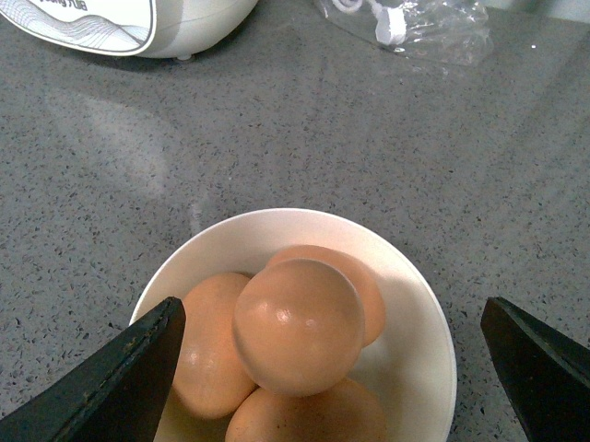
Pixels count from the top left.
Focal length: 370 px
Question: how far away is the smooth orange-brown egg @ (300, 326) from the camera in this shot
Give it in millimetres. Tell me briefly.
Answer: From the lens, the smooth orange-brown egg @ (300, 326) is about 99 millimetres away.

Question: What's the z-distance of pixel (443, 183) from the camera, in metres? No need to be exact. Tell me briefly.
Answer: Pixel (443, 183) appears at a camera distance of 0.25 metres.

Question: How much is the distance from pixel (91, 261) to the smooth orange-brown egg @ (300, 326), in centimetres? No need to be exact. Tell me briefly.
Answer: The actual distance between pixel (91, 261) and the smooth orange-brown egg @ (300, 326) is close to 15 centimetres.

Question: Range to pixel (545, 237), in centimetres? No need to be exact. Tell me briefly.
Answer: The distance between the lens and pixel (545, 237) is 23 centimetres.

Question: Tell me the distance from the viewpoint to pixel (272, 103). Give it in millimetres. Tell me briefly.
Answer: The distance from the camera to pixel (272, 103) is 295 millimetres.

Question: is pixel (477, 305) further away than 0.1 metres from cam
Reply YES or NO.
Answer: YES

